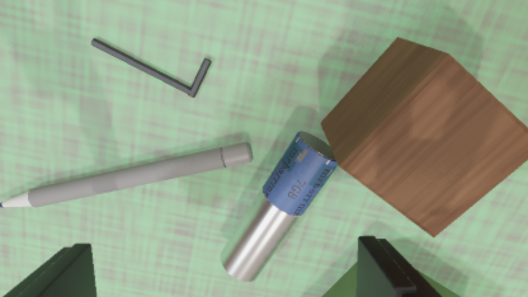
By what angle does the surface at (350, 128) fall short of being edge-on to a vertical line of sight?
roughly 0 deg
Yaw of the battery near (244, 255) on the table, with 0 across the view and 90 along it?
roughly 61 deg
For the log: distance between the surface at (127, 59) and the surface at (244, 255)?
roughly 9 centimeters
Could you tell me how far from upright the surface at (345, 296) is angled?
roughly 0 deg
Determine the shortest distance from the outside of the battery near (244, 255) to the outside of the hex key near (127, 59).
roughly 4 centimeters
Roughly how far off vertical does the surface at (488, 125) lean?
roughly 90 deg
